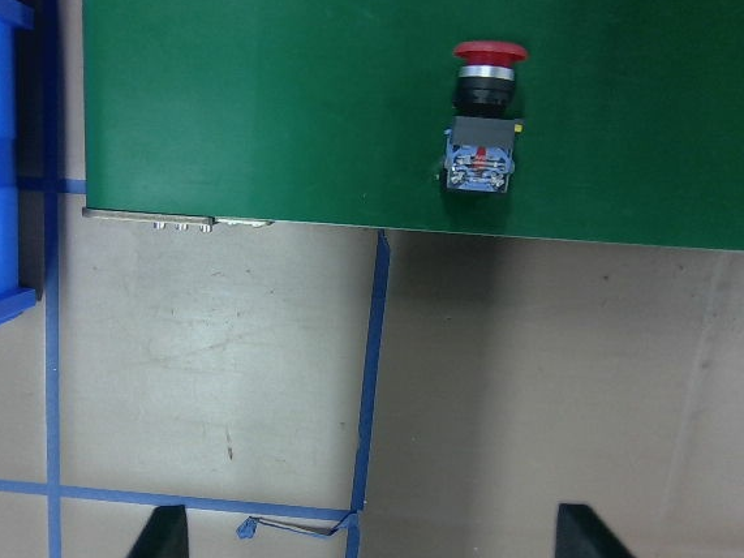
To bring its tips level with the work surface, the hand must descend 0.289 m.
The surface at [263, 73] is 0.071 m above the work surface.
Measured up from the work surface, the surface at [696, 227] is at 0.071 m.
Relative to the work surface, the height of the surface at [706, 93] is 0.070 m.
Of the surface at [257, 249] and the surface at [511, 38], the surface at [511, 38] is higher.
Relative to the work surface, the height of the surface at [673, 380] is 0.000 m.
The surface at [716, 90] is 0.069 m above the work surface.
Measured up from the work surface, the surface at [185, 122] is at 0.071 m.
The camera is 0.434 m above the work surface.
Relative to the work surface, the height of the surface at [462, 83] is 0.078 m.
